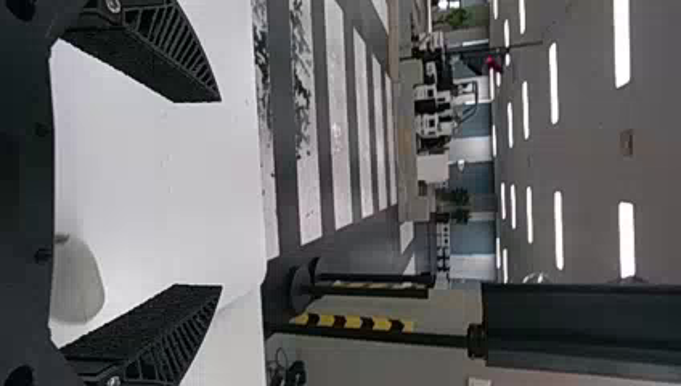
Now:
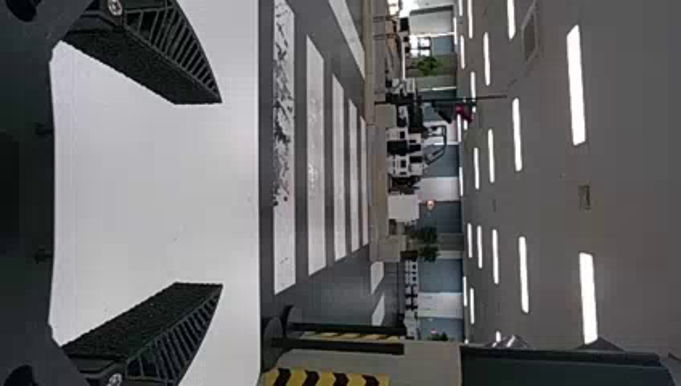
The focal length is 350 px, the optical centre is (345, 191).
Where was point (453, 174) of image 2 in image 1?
[486, 133]
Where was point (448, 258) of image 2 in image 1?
[481, 220]
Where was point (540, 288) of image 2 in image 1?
[576, 243]
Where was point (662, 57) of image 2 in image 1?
out of view
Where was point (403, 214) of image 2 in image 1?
[433, 175]
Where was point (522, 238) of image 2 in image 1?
[558, 193]
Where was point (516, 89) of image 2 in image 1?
[553, 32]
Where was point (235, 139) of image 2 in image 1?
[226, 37]
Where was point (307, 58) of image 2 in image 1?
[325, 10]
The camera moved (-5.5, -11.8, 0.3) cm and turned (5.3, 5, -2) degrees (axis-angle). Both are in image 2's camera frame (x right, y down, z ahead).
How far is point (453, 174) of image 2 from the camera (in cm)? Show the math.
Same point in image 1: (486, 133)
Lens distortion: small
Corrected for the turn = (486, 133) rotated by (-5.3, -5, 2) degrees = (452, 171)
Parallax in y = 171 - 174 = -3 px, too small to triangulate
Estimated depth ~ 1347.7 cm
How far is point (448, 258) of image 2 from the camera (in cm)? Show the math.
Same point in image 1: (481, 220)
Lens distortion: small
Corrected for the turn = (481, 220) rotated by (-5.3, -5, 2) degrees = (447, 256)
Parallax in y = 256 - 258 = -2 px, too small to triangulate
Estimated depth ~ 1366.6 cm
